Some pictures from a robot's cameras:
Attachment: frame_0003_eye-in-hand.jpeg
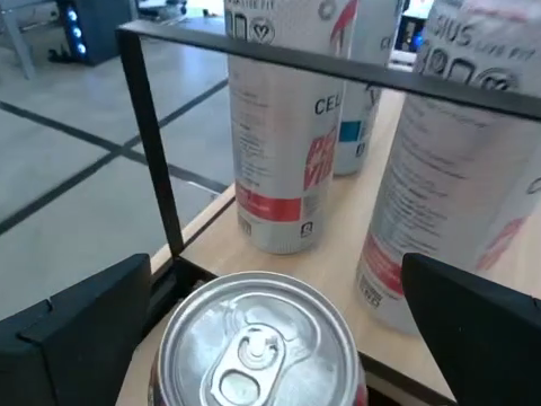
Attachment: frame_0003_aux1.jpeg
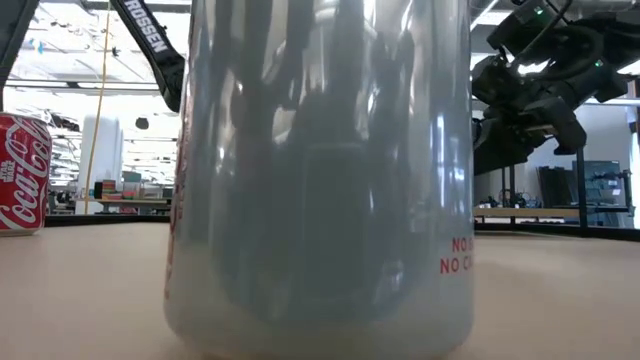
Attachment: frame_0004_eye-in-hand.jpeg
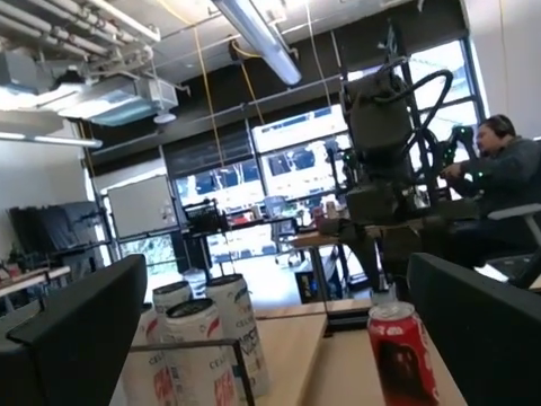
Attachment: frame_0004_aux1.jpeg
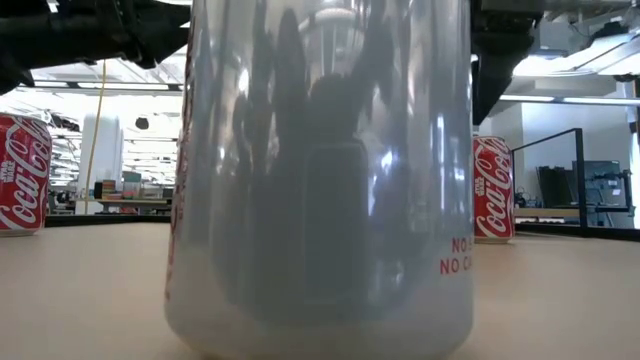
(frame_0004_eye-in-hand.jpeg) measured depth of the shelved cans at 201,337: 14 inches
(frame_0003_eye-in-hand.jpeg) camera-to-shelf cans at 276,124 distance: 7 inches
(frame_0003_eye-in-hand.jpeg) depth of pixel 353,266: 9 inches
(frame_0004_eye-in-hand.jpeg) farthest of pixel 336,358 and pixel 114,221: Pixel 114,221
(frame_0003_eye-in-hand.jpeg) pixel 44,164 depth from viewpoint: 72 inches
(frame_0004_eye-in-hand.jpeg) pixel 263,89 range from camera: 191 inches
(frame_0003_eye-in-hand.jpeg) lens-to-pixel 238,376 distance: 4 inches
